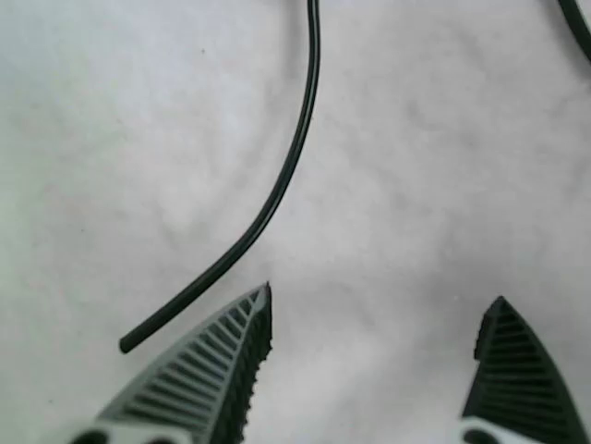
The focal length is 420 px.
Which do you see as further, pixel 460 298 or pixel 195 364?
pixel 460 298

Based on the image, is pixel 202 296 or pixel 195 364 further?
pixel 202 296

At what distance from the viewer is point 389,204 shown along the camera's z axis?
143 millimetres

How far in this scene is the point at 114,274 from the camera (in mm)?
155

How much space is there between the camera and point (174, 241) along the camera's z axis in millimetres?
152

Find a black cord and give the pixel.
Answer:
(278, 194)

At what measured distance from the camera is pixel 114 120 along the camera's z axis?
14.9cm

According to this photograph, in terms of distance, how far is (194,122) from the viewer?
0.147 m

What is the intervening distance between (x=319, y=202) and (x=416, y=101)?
46mm

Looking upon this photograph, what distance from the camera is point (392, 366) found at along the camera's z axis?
149 mm

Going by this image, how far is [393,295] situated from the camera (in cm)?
14.7

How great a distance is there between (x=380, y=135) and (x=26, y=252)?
0.136 metres

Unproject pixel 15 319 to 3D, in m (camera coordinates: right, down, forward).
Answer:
(-0.107, 0.037, 0.159)

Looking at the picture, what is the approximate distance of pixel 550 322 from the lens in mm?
143

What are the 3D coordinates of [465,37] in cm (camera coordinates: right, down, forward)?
(5.5, -5.9, 13.6)

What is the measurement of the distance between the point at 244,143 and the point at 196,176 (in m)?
0.021

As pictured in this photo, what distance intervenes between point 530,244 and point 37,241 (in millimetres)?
175
